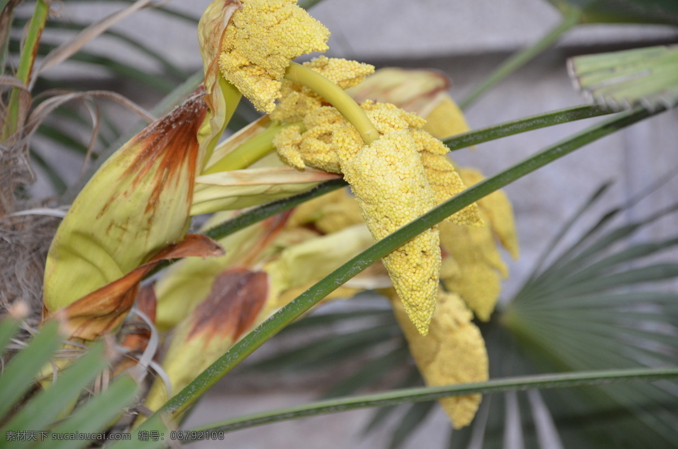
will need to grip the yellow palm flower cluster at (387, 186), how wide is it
7.1 centimetres
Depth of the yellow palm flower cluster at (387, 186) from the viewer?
52.2 centimetres
